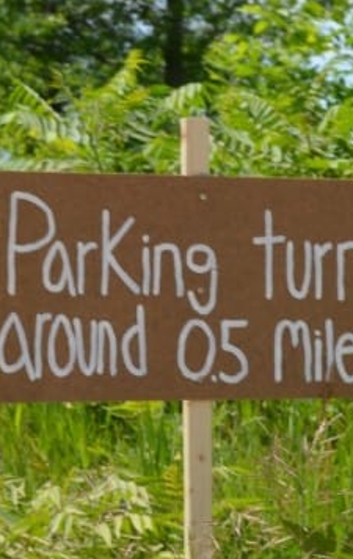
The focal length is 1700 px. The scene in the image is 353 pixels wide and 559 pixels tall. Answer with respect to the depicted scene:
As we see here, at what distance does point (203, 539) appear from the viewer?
3.49 metres

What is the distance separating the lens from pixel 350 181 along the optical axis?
391 centimetres

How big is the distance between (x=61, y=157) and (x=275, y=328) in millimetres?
3267

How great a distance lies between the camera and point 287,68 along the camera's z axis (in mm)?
7005

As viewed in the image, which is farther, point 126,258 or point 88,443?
point 88,443

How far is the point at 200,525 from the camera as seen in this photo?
3536 millimetres

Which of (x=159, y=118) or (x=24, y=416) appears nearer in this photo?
(x=24, y=416)

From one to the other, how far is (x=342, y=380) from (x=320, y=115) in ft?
10.4

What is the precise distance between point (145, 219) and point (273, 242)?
31 cm

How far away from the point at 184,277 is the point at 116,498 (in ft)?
1.64

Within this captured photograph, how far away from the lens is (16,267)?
3.60 m

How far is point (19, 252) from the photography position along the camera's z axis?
3602 mm

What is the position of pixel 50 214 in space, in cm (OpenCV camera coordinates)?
(-27, -14, 362)

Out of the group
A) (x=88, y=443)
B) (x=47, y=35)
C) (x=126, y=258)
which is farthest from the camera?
(x=47, y=35)

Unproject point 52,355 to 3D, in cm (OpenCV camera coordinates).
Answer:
(-26, 16, 361)

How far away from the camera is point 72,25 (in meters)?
27.9

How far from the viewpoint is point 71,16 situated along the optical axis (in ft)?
91.1

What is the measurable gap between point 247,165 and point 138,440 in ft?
5.46

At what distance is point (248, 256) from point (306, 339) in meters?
0.23

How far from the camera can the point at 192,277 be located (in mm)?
3686

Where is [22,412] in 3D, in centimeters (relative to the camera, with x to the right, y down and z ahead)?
(-50, 43, 557)

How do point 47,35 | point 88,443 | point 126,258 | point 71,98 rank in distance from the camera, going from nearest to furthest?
point 126,258
point 88,443
point 71,98
point 47,35

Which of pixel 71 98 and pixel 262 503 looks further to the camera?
pixel 71 98
